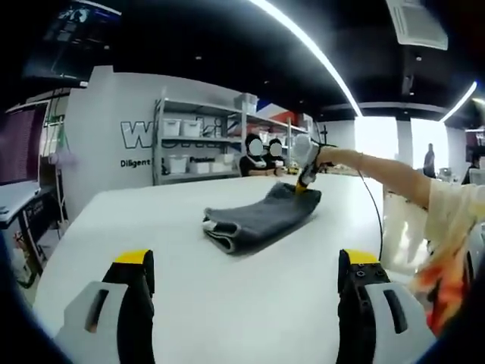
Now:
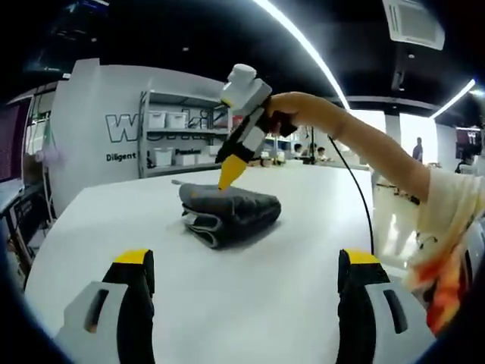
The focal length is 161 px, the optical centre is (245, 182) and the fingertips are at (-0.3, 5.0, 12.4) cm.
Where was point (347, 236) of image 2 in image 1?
[358, 242]
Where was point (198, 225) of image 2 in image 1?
[218, 231]
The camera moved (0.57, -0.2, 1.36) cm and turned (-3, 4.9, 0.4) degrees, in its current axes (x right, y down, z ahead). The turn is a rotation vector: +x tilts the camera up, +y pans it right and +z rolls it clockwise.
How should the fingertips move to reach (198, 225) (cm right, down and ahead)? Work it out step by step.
Same point in image 1: (218, 231)
Lens distortion: small
With the camera's turn undone = (218, 231) rotated by (3, -4.9, -0.4) degrees = (204, 223)
Shift in x = 204 − 198 = 6 px, too small to triangulate
Depth by eye ≈ 28.4 cm
Right of the camera ≈ -8.6 cm
Down from the camera ≈ 8.0 cm
From the fingertips = (right, down, depth) − fingertips = (-8.6, 8.0, 28.4) − (-0.3, 5.0, 12.4) = (-8.3, 3.0, 16.0) cm
Between the fingers? no
